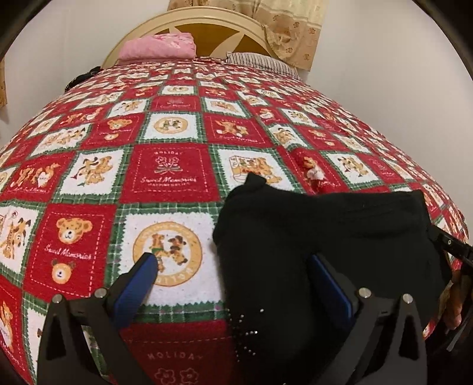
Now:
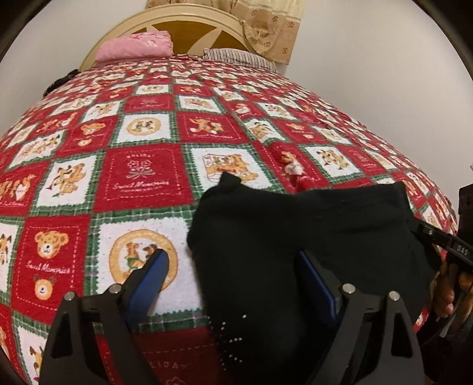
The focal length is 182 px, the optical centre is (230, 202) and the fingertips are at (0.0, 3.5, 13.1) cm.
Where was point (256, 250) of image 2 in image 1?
[278, 248]
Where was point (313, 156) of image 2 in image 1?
[334, 162]
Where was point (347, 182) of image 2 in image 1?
[366, 189]
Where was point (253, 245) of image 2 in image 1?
[275, 243]
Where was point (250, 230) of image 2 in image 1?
[274, 228]
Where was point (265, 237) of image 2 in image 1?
[287, 236]
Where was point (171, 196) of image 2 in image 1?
[198, 193]
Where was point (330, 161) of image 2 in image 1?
[350, 168]
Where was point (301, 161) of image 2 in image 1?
[323, 167]
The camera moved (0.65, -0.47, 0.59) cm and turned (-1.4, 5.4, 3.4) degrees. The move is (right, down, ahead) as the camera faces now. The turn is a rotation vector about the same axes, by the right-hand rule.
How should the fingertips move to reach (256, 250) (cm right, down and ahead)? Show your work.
Same point in image 1: (278, 248)
Lens distortion: small
With the camera's turn undone = (278, 248) rotated by (1.4, -5.4, -3.4) degrees = (262, 240)
Parallax in y = 240 - 250 = -10 px
Pixels from centre = 240 - 202 = 38 px
Depth = (focal length * move down - pixels from centre * move ahead) / parallax = (182 * (-0.47) - 38 * 0.59) / (-10) = (-85.54 - 22.42) / (-10) = -107.96 / (-10) = 10.8 cm
Right of the camera = (x - centre x) * depth / focal length = (256 - 230) * 10.8 / 182 = 1.5 cm
Down from the camera = (y - centre y) * depth / focal length = (250 - 202) * 10.8 / 182 = 2.8 cm
Offset = (right, down, depth) - fingertips = (1.5, 2.8, 10.8) - (0.0, 3.5, 13.1) = (1.5, -0.7, -2.3) cm
Between the fingers? maybe
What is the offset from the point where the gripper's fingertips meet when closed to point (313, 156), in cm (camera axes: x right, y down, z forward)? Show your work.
Same point in image 1: (334, 162)
Lens distortion: too large to triangulate
Estimated depth ≈ 22.8 cm
Right of the camera ≈ 11.5 cm
Down from the camera ≈ -6.5 cm
Offset = (right, down, depth) - fingertips = (11.5, -6.5, 22.8) - (0.0, 3.5, 13.1) = (11.5, -10.0, 9.7) cm
Between the fingers? no
